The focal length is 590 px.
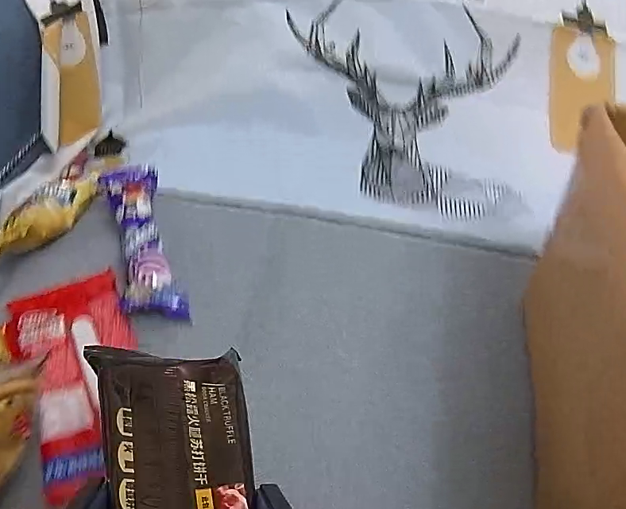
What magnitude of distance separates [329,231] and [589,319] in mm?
190

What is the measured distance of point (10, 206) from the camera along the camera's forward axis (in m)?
0.368

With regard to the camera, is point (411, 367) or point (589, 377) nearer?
point (589, 377)

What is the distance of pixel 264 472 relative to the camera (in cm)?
24.5

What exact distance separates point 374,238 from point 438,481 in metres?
0.170

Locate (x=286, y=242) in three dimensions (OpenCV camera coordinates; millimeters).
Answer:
(-16, -7, 368)

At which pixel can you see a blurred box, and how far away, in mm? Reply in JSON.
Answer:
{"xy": [619, 379], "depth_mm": 183}

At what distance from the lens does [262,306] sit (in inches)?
12.76

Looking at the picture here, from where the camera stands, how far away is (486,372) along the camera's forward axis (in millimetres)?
299

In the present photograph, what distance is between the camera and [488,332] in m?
0.321

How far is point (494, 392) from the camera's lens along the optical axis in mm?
290

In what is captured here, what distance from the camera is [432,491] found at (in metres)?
0.243

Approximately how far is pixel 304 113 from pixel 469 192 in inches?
5.66

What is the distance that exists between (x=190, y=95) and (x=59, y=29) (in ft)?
0.422

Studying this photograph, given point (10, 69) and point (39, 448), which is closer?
point (39, 448)

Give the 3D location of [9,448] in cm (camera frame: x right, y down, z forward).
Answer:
(-11.3, 7.1, 19.3)

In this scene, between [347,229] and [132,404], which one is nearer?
[132,404]

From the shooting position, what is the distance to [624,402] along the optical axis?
17.4cm

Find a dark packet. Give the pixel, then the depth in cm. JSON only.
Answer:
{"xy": [182, 499], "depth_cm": 12.1}
